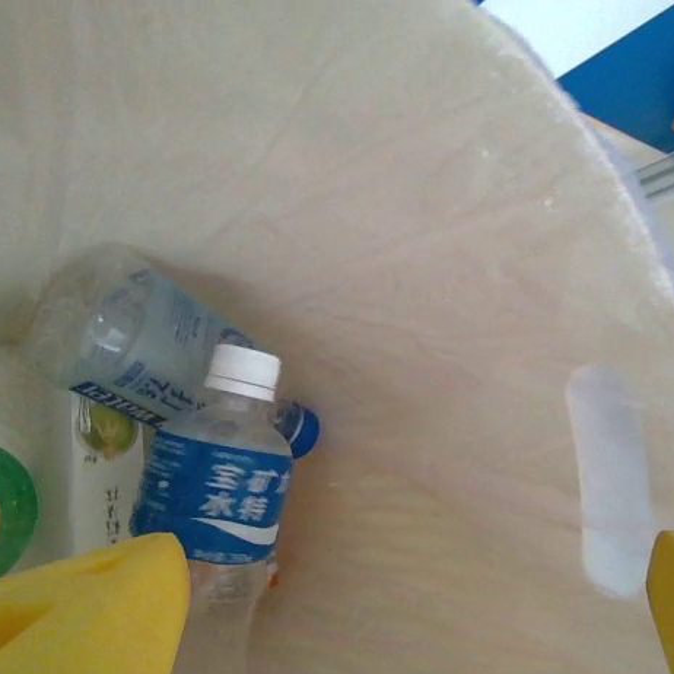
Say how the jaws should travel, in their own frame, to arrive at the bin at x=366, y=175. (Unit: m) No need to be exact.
0.02 meters left, 0.04 meters up, 0.15 meters forward.
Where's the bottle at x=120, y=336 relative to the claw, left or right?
Left.
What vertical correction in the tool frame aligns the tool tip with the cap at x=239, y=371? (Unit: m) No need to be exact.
0.04 meters down.
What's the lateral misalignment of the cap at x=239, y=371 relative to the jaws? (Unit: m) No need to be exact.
0.07 meters left.
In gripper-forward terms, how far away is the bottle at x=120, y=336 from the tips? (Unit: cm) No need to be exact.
~15 centimeters.
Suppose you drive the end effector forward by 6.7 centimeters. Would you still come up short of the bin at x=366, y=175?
Yes.
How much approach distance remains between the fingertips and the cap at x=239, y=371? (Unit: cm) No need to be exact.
~15 centimeters.
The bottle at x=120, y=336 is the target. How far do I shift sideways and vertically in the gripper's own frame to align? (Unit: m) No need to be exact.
0.13 meters left, 0.03 meters down.
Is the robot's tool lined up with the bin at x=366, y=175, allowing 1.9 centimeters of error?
No.
